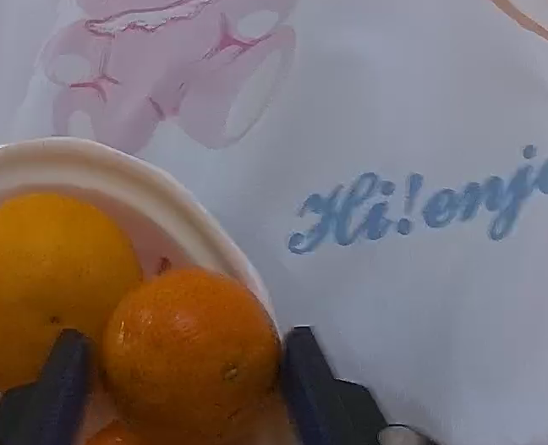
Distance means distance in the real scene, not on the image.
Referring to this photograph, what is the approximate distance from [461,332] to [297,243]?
0.175 ft

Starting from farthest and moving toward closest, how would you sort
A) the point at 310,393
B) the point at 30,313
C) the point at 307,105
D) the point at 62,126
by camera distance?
the point at 62,126, the point at 307,105, the point at 30,313, the point at 310,393

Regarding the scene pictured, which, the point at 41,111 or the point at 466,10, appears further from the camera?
the point at 41,111

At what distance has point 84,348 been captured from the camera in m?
0.105

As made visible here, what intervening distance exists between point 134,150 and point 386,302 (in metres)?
0.099

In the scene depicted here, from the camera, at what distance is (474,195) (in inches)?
5.42

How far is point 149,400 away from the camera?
107 millimetres

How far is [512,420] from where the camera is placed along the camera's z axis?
4.71 inches

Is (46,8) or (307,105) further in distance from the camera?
(46,8)

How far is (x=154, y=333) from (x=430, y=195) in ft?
0.273

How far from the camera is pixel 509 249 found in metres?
0.131

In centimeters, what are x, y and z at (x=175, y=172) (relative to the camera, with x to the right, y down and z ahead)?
(-3.2, -1.7, 16.9)

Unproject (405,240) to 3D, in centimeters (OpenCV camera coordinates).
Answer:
(3.7, 0.5, 14.2)

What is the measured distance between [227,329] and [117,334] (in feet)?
0.086

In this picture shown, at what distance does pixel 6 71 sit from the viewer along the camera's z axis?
19.9cm

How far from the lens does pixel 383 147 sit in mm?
148

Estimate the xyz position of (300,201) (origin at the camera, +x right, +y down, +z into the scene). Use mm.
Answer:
(8, -6, 153)

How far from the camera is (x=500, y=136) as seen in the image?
13.8 cm

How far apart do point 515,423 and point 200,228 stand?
102 millimetres

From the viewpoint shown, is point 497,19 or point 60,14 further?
point 60,14

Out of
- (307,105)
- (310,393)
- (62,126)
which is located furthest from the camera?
(62,126)

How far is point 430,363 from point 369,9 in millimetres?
108

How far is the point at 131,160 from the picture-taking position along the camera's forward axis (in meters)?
0.155
